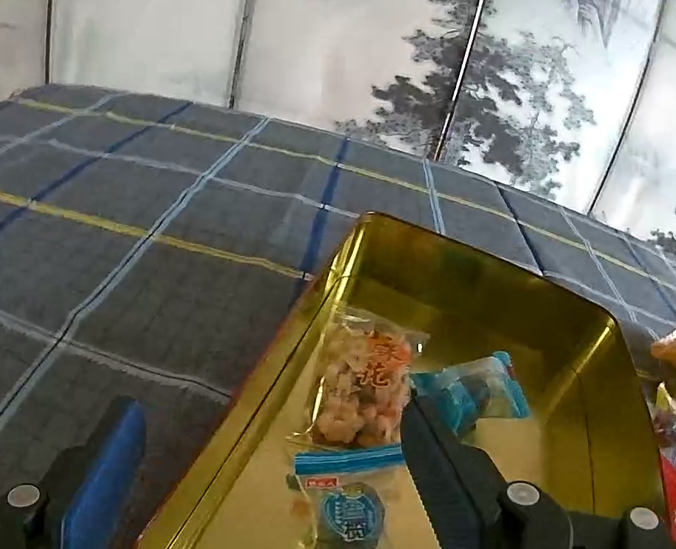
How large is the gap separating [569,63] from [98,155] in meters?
1.008

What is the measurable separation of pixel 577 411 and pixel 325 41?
2.992ft

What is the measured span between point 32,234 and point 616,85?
121.1 cm

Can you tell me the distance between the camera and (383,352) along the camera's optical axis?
0.678 ft

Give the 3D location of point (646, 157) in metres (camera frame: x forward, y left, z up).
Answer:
(1.010, -0.853, 0.317)

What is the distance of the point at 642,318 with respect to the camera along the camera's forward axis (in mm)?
378

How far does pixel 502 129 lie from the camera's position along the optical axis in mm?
984

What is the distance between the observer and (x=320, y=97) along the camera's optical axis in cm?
98.6

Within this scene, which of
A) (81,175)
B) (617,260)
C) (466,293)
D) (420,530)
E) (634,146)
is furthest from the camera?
(634,146)

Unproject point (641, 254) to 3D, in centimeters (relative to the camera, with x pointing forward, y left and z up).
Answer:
(54.5, -43.6, 3.0)

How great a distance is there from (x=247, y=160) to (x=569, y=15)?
34.88 inches

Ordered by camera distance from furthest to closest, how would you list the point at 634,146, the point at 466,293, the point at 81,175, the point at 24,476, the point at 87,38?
the point at 634,146
the point at 87,38
the point at 81,175
the point at 466,293
the point at 24,476

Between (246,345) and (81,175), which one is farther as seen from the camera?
(81,175)

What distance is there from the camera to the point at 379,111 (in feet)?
3.228

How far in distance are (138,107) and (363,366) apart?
46.4 centimetres

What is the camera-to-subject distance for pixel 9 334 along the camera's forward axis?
0.178 m

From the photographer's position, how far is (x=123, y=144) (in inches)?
15.49

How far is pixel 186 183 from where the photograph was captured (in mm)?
350

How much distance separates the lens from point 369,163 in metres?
0.501

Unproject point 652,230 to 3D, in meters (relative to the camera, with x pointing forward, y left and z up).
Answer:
(1.116, -0.943, 0.133)

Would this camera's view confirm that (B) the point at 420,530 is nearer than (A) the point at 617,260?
Yes

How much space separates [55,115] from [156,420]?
43.6 cm
